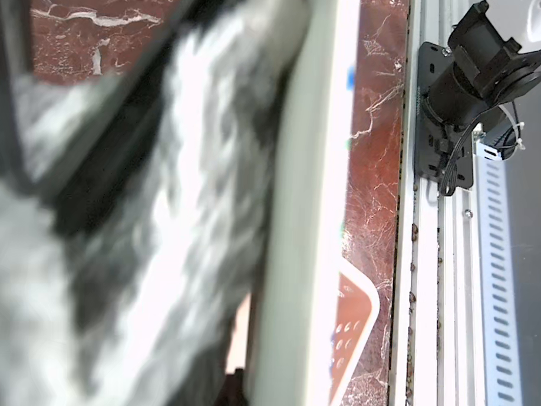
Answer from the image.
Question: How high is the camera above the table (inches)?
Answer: 14.8

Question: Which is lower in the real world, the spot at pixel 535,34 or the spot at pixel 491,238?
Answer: spot at pixel 491,238

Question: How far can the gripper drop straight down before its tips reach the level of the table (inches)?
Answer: 10.6

